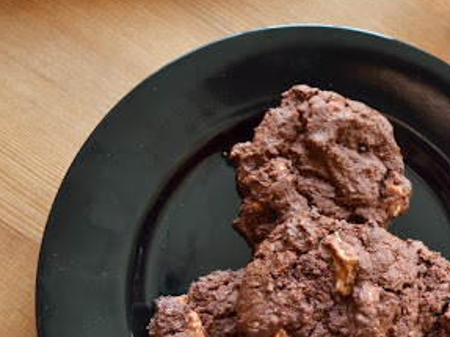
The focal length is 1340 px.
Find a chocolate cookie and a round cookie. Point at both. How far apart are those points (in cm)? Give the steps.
Chocolate cookie: pixel (328, 300), depth ≈ 47.8 cm
Round cookie: pixel (319, 163), depth ≈ 50.3 cm
Difference in the image plane ≈ 4.7 cm
Depth difference = 50.3 - 47.8 = 2.5 cm
Total distance = sqrt(difference in the image plane^2 + depth difference^2) = sqrt(4.7^2 + 2.5^2) = 5.3 cm
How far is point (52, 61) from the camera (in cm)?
54.5
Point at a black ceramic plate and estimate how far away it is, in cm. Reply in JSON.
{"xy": [188, 234], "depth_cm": 51.4}
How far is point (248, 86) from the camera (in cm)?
52.1
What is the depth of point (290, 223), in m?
0.48
